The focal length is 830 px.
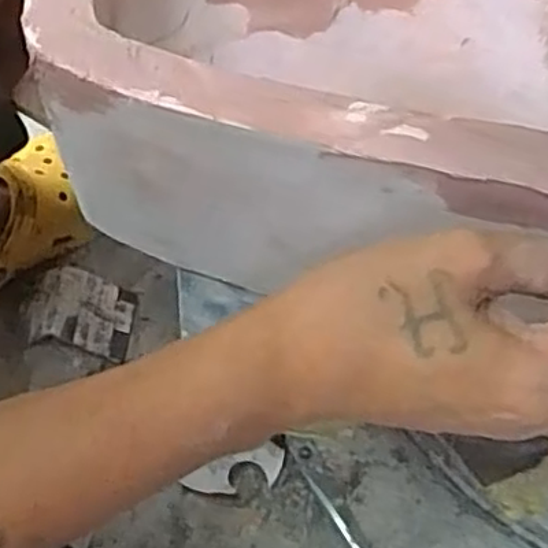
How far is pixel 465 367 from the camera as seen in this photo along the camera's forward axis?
0.254 metres

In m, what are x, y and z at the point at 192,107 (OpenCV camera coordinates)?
(-0.030, -0.059, 0.304)

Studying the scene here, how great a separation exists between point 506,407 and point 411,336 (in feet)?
0.119

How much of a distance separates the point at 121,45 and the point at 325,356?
5.63 inches

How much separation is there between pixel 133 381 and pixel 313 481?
41.2 centimetres

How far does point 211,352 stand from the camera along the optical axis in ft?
0.857

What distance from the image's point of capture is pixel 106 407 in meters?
0.250

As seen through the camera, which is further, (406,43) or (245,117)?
(406,43)

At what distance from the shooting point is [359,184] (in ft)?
1.020

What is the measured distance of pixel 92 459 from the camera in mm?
242

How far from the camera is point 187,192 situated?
351 mm

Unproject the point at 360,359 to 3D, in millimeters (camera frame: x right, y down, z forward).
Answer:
(26, 26, 256)

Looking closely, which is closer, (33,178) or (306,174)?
(306,174)

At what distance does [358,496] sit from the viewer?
0.640 meters

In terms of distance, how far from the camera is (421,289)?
0.856ft

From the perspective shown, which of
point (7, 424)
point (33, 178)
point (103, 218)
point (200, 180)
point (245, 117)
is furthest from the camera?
point (33, 178)

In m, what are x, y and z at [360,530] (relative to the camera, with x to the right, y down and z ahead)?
(0.066, 0.196, 0.628)

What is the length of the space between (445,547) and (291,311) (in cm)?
43.1

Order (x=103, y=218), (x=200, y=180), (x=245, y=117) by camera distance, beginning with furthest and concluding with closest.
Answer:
(x=103, y=218)
(x=200, y=180)
(x=245, y=117)

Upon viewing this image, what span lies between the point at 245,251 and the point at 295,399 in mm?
133

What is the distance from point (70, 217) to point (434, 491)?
36.9 centimetres

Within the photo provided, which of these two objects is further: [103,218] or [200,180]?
[103,218]

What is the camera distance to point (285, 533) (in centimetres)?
62.3
